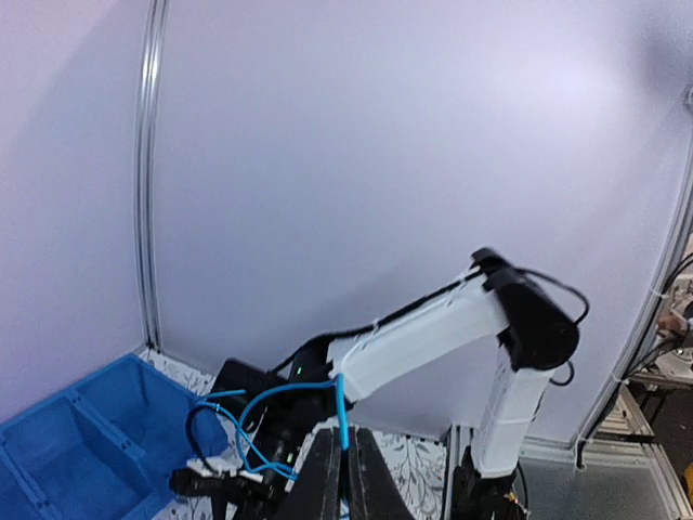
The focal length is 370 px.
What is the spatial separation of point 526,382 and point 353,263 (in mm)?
368

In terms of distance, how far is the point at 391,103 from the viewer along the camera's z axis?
551 millimetres

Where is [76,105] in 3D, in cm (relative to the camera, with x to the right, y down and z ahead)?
(-46.5, -26.0, 49.1)

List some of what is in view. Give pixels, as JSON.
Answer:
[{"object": "pale blue cable", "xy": [340, 406]}]

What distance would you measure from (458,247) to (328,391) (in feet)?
1.14

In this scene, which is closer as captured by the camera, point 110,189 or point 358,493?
point 358,493

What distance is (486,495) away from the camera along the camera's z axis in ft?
1.33

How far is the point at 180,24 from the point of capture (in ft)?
1.96

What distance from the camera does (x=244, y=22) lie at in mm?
567

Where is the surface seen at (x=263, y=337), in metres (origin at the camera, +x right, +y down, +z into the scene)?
(-0.165, 0.171, 0.744)

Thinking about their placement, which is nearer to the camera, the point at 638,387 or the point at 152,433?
the point at 152,433

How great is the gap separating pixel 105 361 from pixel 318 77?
2.423ft

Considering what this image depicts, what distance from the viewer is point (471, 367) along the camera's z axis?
64.8 cm

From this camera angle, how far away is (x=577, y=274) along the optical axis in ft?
1.78

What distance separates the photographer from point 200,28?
0.59 meters

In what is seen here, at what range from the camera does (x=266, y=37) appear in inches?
22.31

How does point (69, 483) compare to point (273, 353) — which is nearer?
point (69, 483)

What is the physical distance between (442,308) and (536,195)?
0.33m
